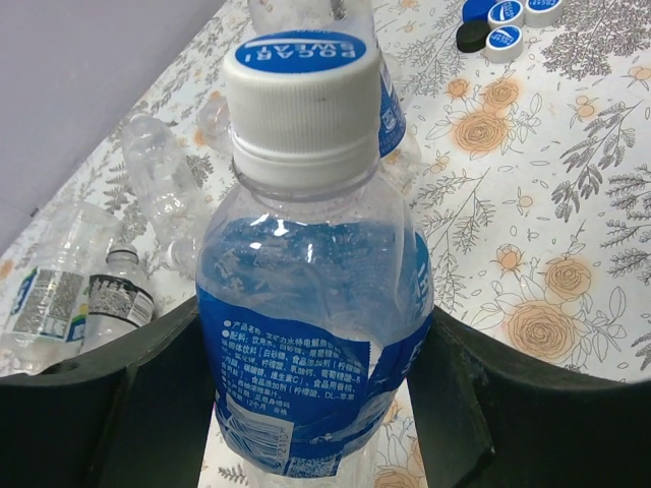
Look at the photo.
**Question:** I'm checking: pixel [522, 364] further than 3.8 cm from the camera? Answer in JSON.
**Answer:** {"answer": true}

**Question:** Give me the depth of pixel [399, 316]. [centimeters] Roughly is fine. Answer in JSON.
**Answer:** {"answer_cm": 9}

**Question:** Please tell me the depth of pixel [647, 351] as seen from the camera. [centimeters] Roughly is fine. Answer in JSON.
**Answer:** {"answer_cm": 24}

